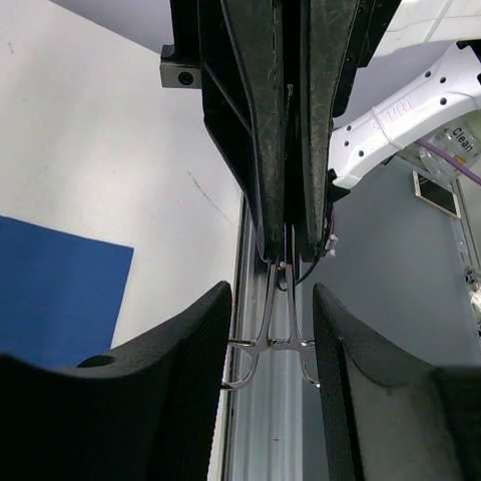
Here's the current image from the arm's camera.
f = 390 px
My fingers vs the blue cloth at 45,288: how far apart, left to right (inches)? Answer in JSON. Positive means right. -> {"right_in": -9.5}
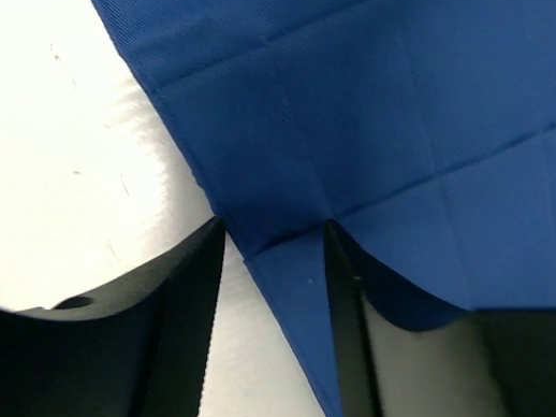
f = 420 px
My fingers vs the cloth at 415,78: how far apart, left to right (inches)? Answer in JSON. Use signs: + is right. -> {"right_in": 1.8}
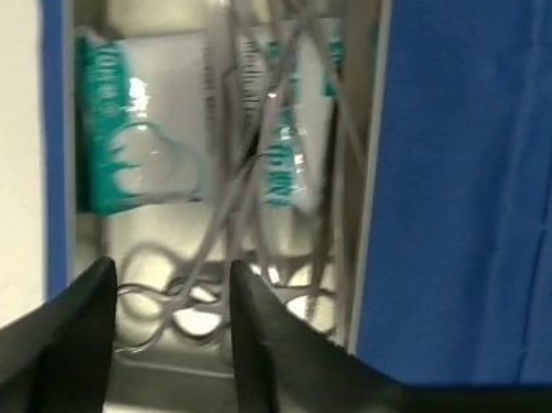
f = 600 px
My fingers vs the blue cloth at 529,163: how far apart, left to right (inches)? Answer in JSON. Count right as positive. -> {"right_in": 4.2}
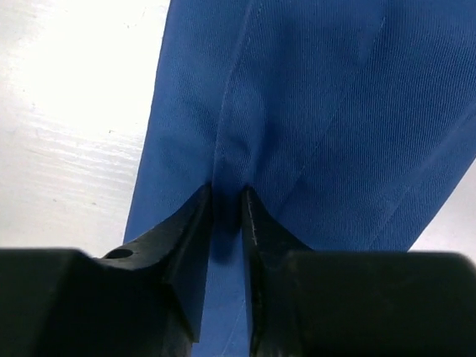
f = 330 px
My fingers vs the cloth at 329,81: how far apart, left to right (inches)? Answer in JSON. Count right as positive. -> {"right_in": 1.6}
